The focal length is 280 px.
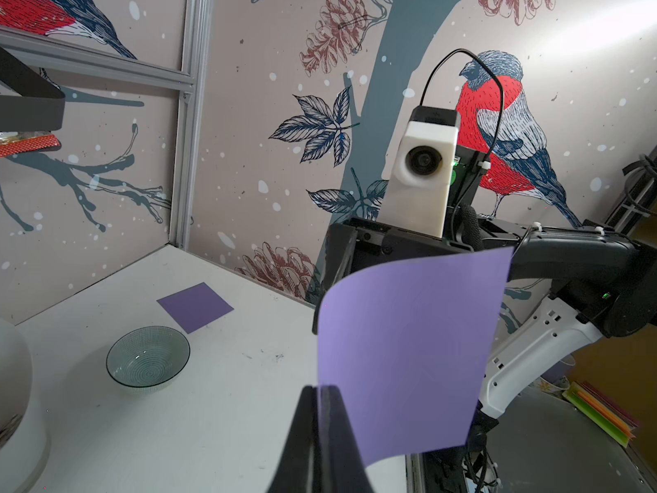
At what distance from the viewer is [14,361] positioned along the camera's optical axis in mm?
303

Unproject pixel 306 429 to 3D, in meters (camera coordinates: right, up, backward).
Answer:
(-0.006, -0.046, -0.075)

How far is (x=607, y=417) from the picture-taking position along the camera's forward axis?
70.6cm

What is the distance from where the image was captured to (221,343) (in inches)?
22.58

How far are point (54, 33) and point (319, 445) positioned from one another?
645mm

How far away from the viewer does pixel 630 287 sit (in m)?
0.347

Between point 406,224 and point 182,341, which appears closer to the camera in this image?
point 406,224

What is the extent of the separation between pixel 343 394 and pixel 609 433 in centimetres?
99.5

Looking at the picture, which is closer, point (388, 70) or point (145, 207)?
point (388, 70)

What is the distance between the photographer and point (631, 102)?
54.1 centimetres

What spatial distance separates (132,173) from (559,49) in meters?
0.949

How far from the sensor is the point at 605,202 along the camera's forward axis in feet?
2.005

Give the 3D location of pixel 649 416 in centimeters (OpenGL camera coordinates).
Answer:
(91.0, -45.0, -80.3)

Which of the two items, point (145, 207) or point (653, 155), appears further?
point (145, 207)

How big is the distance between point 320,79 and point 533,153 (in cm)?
49.7

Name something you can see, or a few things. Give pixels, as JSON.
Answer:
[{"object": "paper", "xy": [405, 355]}, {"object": "glass bowl", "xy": [147, 357]}]

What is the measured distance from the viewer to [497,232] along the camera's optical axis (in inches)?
13.03

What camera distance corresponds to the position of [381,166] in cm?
67.3
